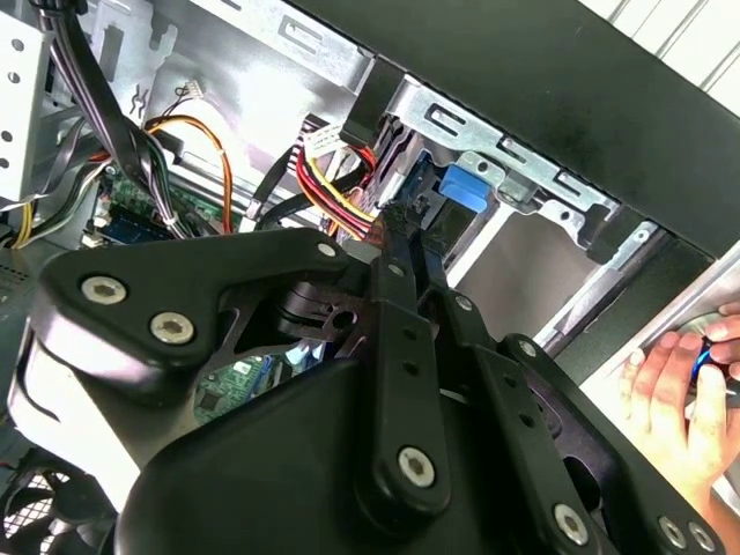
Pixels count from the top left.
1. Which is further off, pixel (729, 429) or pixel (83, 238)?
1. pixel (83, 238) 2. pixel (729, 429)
2
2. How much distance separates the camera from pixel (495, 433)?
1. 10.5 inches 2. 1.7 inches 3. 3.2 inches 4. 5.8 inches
3
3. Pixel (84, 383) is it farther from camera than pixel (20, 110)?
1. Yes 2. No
2
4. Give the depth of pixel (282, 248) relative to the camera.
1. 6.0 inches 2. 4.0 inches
2
